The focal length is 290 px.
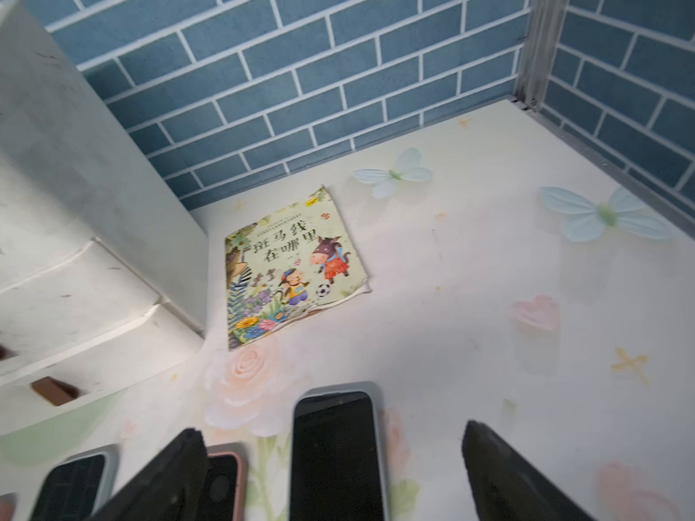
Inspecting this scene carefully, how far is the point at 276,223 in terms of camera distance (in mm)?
438

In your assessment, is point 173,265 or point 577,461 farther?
point 173,265

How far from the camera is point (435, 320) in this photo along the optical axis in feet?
0.965

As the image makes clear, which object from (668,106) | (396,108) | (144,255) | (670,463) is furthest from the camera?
(396,108)

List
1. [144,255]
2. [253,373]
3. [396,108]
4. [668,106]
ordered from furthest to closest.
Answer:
1. [396,108]
2. [668,106]
3. [253,373]
4. [144,255]

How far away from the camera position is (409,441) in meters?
0.233

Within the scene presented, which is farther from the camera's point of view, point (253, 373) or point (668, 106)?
point (668, 106)

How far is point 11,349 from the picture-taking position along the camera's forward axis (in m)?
0.239

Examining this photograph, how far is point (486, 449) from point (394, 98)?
49.0cm

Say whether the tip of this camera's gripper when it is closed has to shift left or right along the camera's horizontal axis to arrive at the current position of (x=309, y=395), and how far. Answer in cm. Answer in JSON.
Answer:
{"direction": "left", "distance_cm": 2.9}

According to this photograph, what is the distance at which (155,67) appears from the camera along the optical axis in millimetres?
393

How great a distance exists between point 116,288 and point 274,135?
1.111ft

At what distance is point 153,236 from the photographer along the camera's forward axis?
11.37 inches

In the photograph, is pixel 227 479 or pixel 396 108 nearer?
pixel 227 479

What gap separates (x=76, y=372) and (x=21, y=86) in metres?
0.239

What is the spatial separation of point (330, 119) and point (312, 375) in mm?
378

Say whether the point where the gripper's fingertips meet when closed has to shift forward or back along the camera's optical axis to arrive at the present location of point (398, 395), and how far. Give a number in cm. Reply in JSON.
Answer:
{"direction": "forward", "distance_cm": 16.3}

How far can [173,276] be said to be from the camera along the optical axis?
304mm

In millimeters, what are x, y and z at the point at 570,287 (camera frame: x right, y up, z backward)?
(208, -24, -290)

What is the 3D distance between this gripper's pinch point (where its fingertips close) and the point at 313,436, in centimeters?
17.2

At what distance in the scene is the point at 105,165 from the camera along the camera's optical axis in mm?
258

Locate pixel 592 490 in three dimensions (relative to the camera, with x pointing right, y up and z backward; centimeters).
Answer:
(16.0, -14.2, -20.0)

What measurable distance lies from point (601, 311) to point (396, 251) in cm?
19.1

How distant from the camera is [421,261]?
0.341 metres

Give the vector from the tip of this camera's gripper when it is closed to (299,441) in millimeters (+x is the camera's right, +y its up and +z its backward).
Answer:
(-35, -90, -149)

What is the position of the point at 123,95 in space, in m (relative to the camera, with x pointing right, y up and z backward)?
(-0.324, 0.222, -0.406)

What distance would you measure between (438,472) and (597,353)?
0.158m
